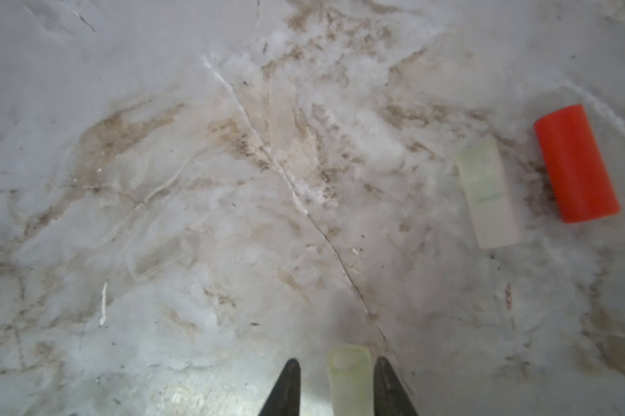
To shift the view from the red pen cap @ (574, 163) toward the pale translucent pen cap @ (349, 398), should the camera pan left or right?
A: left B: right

A

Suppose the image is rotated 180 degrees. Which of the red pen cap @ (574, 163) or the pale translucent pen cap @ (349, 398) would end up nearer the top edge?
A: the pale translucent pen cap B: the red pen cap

A

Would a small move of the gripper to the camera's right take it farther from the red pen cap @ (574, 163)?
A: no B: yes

A

